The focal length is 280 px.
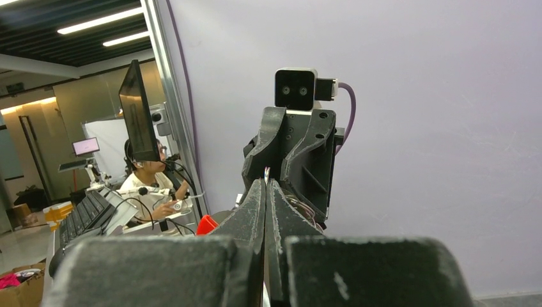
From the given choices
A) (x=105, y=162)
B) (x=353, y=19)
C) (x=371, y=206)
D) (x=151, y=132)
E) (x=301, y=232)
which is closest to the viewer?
(x=301, y=232)

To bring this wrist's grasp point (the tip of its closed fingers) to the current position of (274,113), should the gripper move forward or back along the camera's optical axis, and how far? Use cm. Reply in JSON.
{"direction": "forward", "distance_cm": 10.6}

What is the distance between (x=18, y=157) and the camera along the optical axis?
449.2cm

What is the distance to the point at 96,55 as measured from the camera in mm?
4543

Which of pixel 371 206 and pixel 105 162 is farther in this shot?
pixel 105 162

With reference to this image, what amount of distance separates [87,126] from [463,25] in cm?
470.9

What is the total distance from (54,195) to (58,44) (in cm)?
249.3

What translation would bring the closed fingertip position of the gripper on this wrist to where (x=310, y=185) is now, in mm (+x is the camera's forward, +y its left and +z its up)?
(70, -34, -8)

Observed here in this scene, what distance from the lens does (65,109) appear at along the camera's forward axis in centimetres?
461.1

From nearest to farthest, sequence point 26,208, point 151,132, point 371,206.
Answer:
point 151,132, point 371,206, point 26,208

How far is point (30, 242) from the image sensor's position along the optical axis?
150.65 inches

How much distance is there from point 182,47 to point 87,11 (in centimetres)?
369.9

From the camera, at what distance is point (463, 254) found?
2.271 ft

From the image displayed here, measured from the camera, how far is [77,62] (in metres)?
4.632

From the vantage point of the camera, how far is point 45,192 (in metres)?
4.626

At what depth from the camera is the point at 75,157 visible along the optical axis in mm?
4059

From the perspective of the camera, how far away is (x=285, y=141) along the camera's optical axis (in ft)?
0.835

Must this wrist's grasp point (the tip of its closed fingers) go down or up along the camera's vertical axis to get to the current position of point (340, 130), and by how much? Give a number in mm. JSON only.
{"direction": "up", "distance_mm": 40}

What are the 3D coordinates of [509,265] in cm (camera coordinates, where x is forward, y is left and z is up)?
(68.3, -60.0, -27.9)

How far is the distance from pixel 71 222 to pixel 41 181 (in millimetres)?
5202

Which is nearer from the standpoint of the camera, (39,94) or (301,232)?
(301,232)

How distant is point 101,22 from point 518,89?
434.9 cm

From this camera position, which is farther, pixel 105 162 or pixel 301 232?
pixel 105 162

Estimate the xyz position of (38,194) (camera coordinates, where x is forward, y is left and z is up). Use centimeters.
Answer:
(457.8, 389.7, -67.3)

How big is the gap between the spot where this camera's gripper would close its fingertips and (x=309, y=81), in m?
0.165

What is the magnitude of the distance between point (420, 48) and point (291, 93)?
49.7 cm

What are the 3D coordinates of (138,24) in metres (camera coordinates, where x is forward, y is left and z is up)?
(3.930, 1.893, 1.863)
